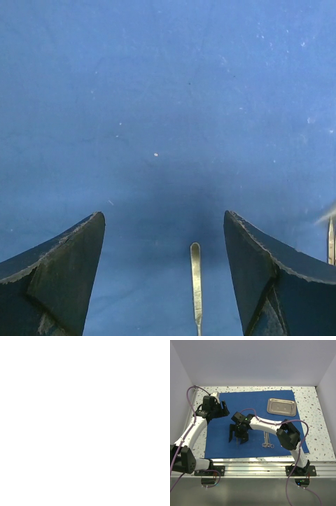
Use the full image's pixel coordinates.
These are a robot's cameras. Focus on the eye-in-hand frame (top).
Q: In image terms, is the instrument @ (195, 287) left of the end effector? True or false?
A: False
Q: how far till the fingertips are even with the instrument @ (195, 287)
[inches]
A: 1.1 in
